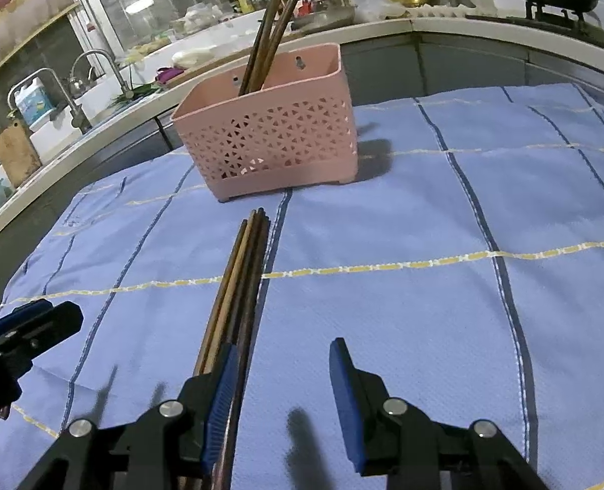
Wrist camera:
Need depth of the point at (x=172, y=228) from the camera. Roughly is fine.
0.31 m.
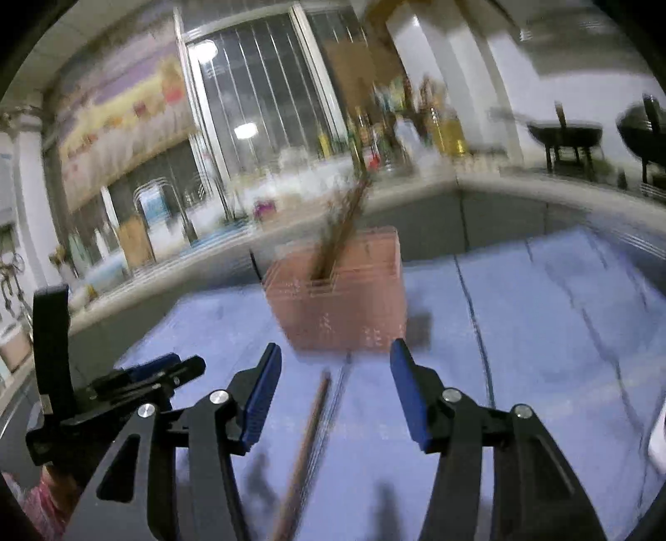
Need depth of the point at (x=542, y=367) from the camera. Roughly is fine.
0.20 m.
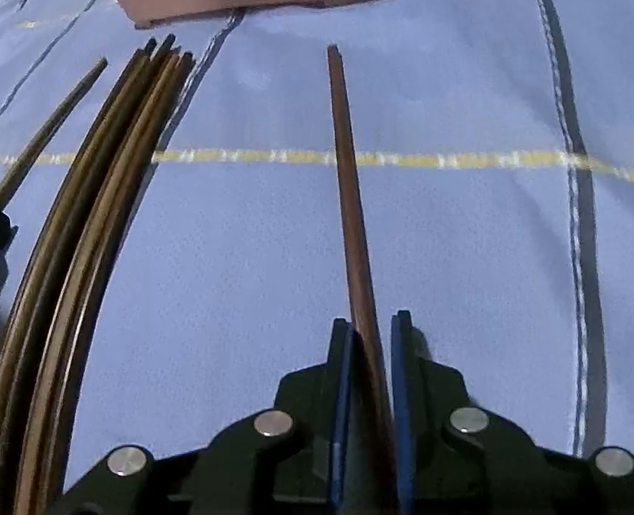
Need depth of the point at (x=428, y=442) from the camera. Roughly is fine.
0.08 m.
